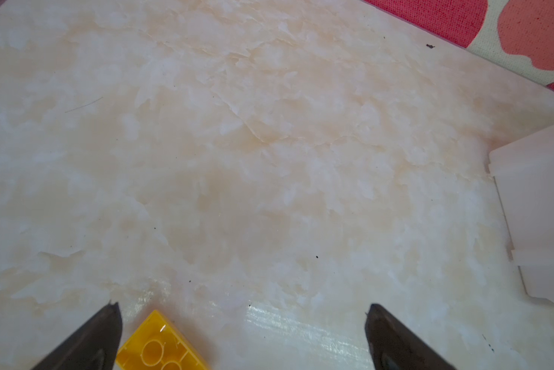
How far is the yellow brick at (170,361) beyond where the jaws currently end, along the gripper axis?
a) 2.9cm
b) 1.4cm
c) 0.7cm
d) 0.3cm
a
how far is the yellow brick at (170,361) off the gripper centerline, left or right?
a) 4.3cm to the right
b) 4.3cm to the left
b
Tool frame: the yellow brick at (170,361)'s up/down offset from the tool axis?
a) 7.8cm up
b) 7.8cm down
b
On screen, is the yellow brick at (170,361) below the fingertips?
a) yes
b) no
a
